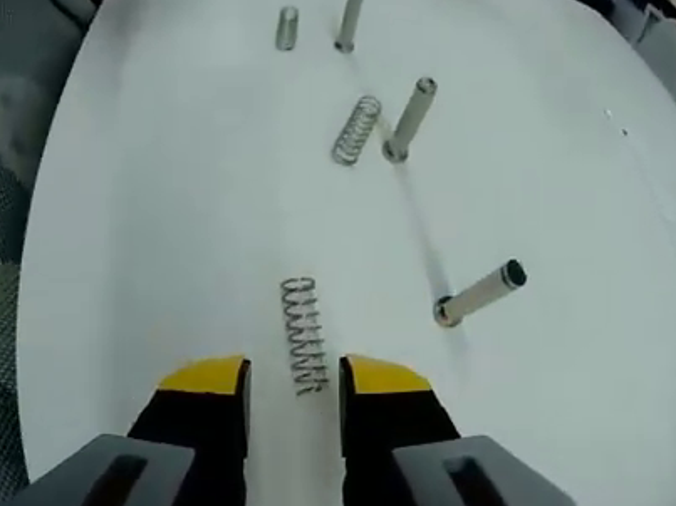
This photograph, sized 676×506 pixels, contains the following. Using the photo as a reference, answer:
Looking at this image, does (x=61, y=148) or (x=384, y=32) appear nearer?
(x=61, y=148)

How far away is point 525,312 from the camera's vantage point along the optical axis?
0.186 metres

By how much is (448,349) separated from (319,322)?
2.61 inches

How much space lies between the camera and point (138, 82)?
0.639 ft

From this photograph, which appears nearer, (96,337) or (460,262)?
(96,337)

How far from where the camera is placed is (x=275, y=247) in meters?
0.170

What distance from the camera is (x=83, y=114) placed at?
0.574 ft

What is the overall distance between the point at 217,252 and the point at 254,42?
0.586 ft

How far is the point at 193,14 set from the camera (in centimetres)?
24.0

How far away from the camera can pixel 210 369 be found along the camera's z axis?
99 millimetres

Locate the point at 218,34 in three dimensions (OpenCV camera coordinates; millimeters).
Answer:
(-91, -174, 232)

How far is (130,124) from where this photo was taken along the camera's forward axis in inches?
7.06

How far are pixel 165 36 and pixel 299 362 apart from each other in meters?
0.262

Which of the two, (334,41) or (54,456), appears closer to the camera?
(54,456)

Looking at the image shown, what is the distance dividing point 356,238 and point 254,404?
0.310 ft

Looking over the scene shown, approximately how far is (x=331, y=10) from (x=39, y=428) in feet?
1.256

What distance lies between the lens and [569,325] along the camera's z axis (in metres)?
0.190

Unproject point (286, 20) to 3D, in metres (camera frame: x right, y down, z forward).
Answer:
(-0.037, -0.188, 0.242)

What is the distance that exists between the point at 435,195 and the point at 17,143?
0.944 ft

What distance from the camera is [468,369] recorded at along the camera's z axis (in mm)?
165

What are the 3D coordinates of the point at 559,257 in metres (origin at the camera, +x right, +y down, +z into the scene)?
(0.153, 0.008, 0.210)

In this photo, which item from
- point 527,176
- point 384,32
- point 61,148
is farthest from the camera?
point 384,32

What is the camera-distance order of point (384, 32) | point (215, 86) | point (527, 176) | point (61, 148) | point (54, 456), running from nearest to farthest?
point (54, 456) → point (61, 148) → point (215, 86) → point (527, 176) → point (384, 32)
